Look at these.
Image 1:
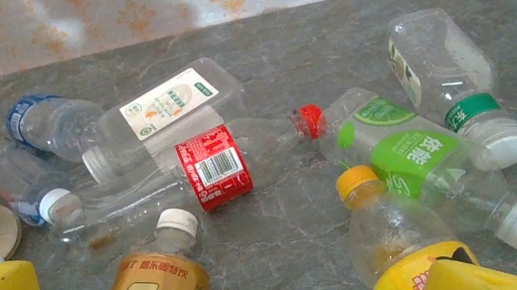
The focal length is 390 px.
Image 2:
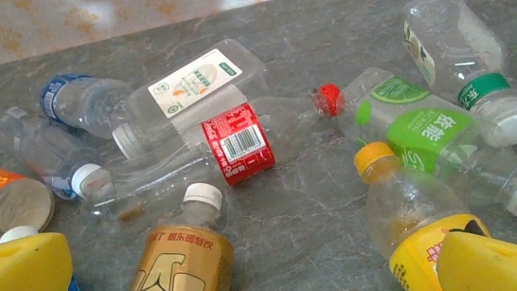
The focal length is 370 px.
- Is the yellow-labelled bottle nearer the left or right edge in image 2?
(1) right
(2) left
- 1
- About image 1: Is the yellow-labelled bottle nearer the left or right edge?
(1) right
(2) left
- 1
